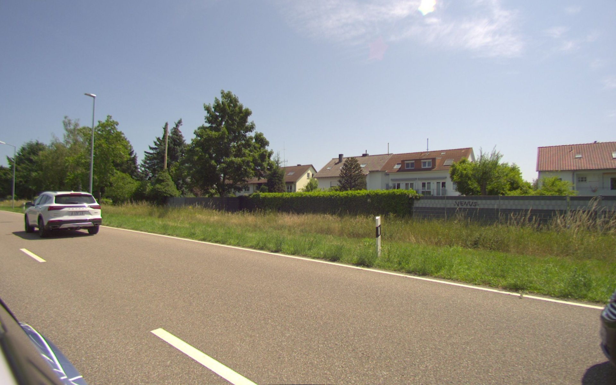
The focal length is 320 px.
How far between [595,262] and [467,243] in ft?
9.26

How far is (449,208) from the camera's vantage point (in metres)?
17.1

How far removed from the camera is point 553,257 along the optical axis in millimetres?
7858

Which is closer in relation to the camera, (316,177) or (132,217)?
(132,217)

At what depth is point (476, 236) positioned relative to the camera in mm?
9802

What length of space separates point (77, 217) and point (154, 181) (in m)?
32.0

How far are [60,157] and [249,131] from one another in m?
35.4

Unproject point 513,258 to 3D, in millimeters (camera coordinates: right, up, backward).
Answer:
(5166, -1597, -7874)

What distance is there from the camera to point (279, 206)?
25.3 meters

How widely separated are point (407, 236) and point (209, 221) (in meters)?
11.6

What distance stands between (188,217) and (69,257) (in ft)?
38.9

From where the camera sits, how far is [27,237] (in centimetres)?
1322

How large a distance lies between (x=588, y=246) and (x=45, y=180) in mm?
59143

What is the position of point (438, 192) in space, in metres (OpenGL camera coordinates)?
(18.94, -0.07, -44.74)

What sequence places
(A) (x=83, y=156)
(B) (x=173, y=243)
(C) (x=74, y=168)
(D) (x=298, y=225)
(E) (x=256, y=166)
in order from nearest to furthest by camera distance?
1. (B) (x=173, y=243)
2. (D) (x=298, y=225)
3. (E) (x=256, y=166)
4. (A) (x=83, y=156)
5. (C) (x=74, y=168)

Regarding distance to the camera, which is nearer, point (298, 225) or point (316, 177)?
point (298, 225)

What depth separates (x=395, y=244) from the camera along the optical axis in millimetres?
10116

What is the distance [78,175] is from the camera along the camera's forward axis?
42.9 metres

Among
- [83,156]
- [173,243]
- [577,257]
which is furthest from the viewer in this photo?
[83,156]

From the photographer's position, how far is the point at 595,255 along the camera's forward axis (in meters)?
7.54

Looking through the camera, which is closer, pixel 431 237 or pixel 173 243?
pixel 431 237

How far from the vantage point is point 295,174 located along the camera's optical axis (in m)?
66.3

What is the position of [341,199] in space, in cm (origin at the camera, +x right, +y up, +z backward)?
(261, -55, -2155)
